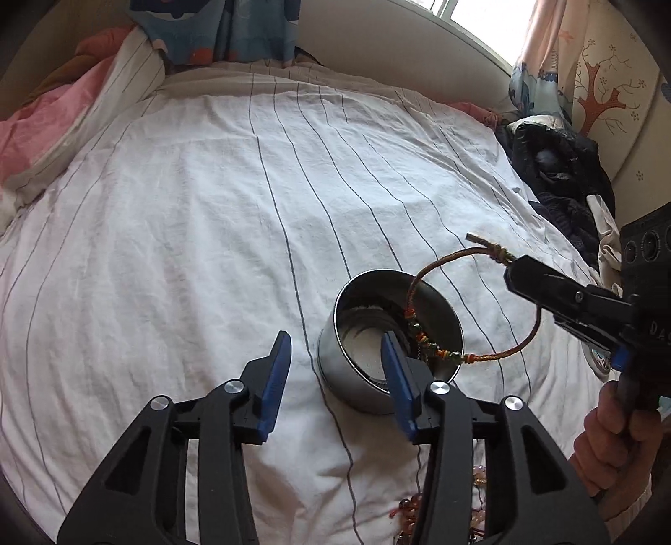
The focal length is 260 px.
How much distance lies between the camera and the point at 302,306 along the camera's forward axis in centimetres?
19.8

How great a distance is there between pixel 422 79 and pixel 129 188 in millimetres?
1062

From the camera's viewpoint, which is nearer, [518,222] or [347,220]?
[347,220]

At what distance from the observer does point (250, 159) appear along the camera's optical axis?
1.012 ft

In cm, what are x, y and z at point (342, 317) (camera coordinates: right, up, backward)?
(0.6, -3.2, -19.0)

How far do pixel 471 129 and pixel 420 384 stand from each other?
0.97 m

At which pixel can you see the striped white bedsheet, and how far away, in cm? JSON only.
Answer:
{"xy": [189, 234], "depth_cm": 19.0}

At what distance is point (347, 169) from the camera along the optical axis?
36.3 centimetres

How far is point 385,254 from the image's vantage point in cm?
26.0

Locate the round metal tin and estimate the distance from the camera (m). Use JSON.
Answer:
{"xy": [365, 345], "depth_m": 0.193}

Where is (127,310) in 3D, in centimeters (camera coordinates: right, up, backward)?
(-14.2, -2.5, -13.5)

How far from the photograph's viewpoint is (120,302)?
136mm

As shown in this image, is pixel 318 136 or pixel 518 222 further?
pixel 518 222

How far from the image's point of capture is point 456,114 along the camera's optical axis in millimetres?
737

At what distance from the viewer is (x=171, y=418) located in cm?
6.2

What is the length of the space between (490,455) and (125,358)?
0.19 m

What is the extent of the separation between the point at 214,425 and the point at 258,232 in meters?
0.18

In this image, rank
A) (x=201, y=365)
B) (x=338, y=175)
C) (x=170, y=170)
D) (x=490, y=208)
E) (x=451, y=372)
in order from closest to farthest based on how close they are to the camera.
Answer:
(x=201, y=365) < (x=451, y=372) < (x=170, y=170) < (x=338, y=175) < (x=490, y=208)

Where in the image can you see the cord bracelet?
(474, 310)

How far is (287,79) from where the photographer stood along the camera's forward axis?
50.4cm
